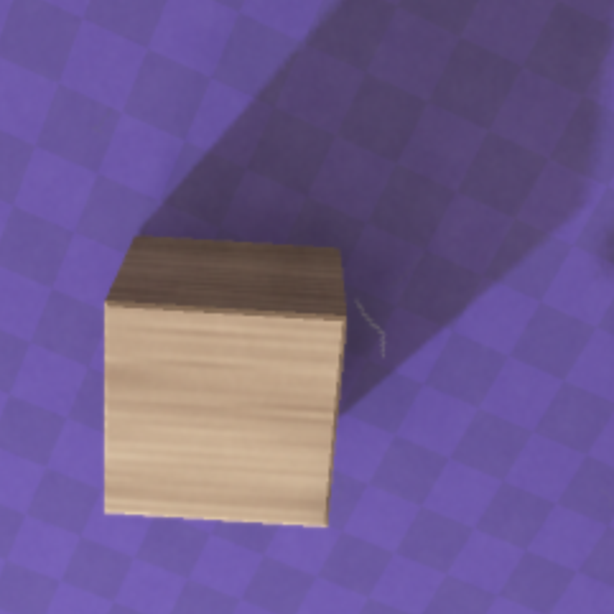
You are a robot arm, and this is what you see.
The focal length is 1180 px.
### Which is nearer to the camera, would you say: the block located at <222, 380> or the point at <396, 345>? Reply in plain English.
In this photo, of the block located at <222, 380> and the point at <396, 345>, the one closer to the camera is the block located at <222, 380>.

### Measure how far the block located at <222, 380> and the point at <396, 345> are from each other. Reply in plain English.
Taking depth into account, the block located at <222, 380> and the point at <396, 345> are 4.6cm apart.

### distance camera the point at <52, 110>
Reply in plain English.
The estimated depth of the point at <52, 110> from the camera is 19.5cm.

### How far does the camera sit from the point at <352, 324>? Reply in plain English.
From the viewpoint of this photo, the point at <352, 324> is 20.8cm away.

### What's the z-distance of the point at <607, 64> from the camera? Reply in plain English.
Looking through the camera, the point at <607, 64> is about 19.4cm away.

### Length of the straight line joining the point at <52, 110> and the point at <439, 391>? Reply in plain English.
Going straight from the point at <52, 110> to the point at <439, 391> covers 8.3cm.

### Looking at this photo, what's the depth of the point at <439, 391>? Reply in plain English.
From where the picture was taken, the point at <439, 391> is about 21.2cm away.

